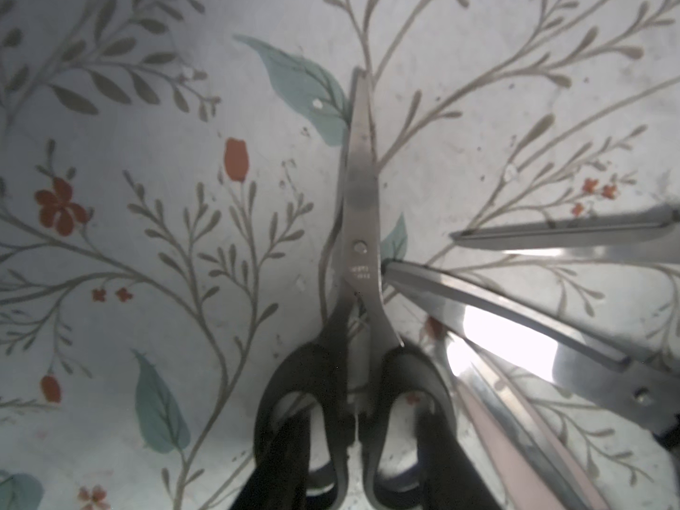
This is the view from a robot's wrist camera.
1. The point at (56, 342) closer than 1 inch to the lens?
No
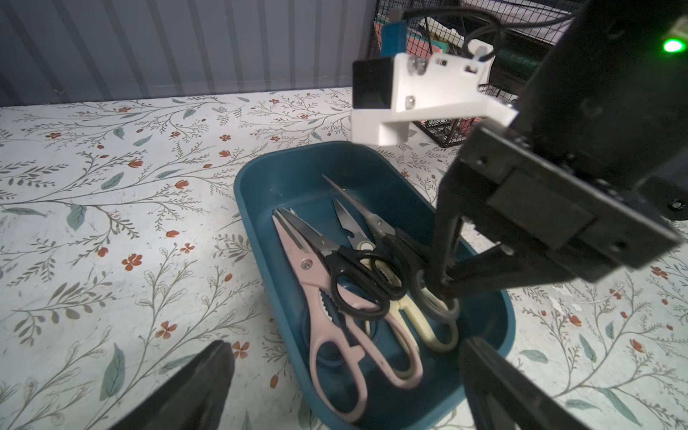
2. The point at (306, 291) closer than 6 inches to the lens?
No
